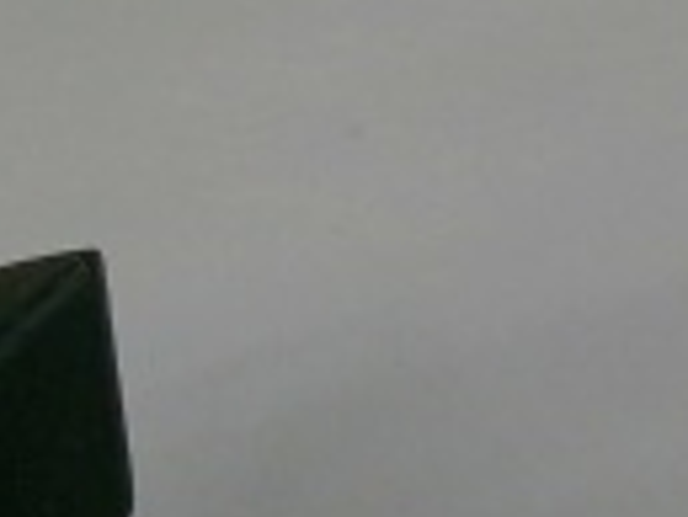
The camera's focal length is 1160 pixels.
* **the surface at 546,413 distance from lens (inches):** 6.5
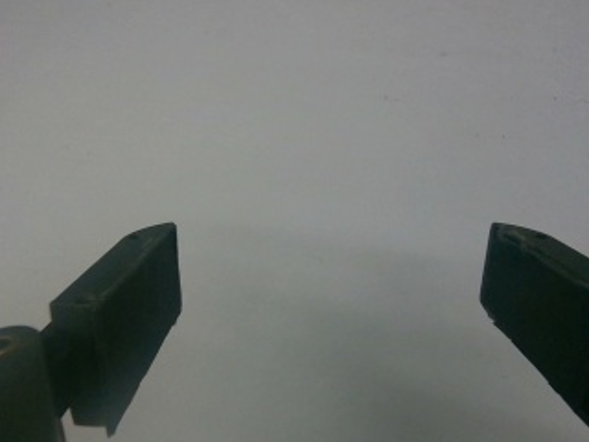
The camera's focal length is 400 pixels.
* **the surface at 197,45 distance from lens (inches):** 10.4
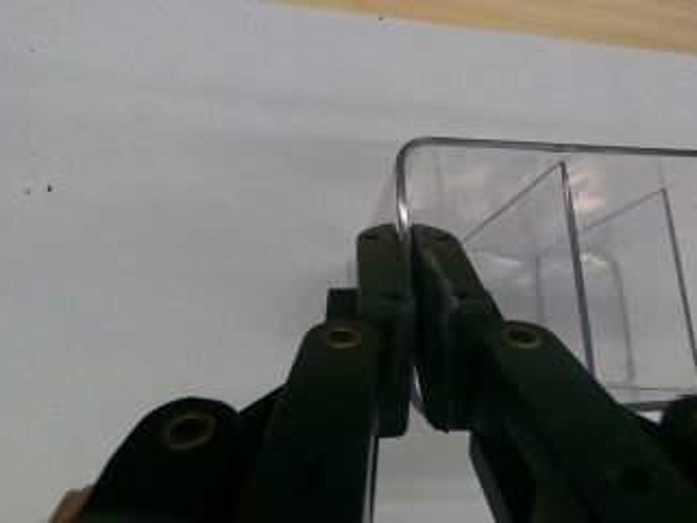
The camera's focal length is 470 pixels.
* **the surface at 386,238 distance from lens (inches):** 4.5
